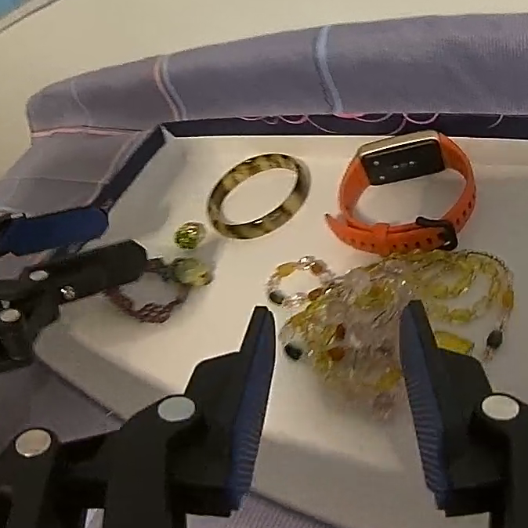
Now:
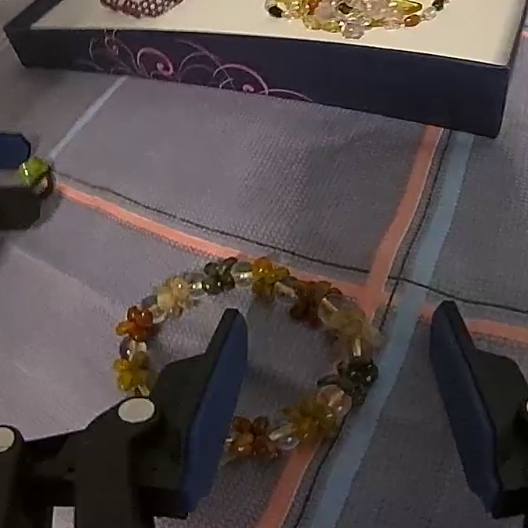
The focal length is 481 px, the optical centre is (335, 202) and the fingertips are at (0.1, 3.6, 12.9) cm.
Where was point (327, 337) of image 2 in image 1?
out of view
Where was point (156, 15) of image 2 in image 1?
[159, 323]
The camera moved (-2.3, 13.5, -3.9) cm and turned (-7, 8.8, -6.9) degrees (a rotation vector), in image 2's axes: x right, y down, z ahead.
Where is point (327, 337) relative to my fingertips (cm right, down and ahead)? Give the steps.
In image 1: out of view, so can't triangulate
Depth by eye ≈ 12.7 cm
Right of the camera = (x - centre x) × depth / focal length = (327 - 335) × 12.7 / 481 = -0.2 cm
Down from the camera = (y - centre y) × depth / focal length = (337 - 202) × 12.7 / 481 = 3.6 cm
From the fingertips = (right, down, depth) - fingertips = (-0.2, 3.6, 12.7) - (0.1, 3.6, 12.9) = (-0.3, 0.0, -0.2) cm
Would closing now pinch that exact spot? yes
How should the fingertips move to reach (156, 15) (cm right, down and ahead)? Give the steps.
In image 1: (159, 323)
Lens distortion: too large to triangulate
Depth by eye ≈ 26.3 cm
Right of the camera ≈ -10.9 cm
Down from the camera ≈ -11.4 cm
From the fingertips = (right, down, depth) - fingertips = (-10.9, -11.4, 26.3) - (0.1, 3.6, 12.9) = (-11.0, -15.0, 13.4) cm
Would closing now pinch that exact spot? no
